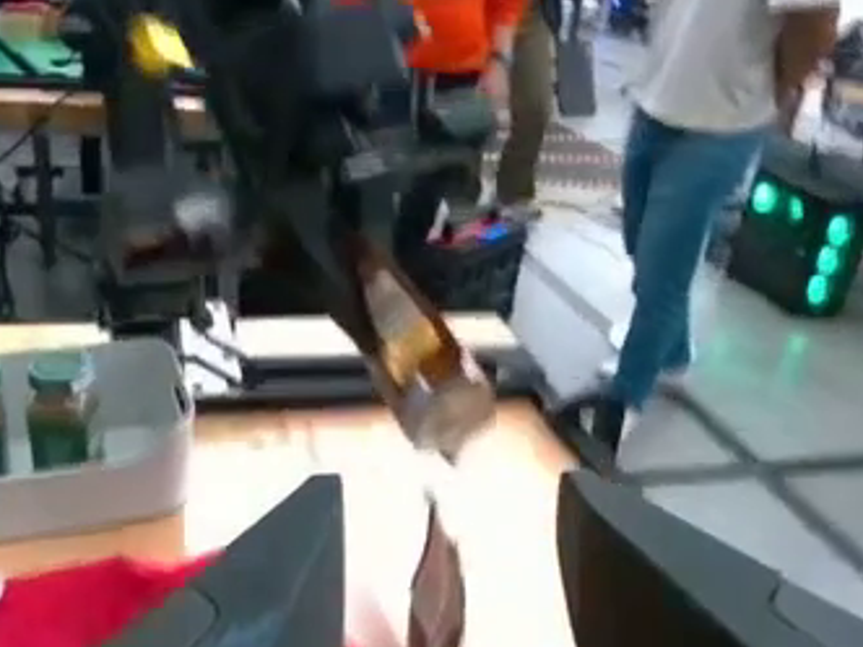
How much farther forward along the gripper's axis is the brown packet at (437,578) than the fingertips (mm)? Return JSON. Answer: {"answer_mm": 313}
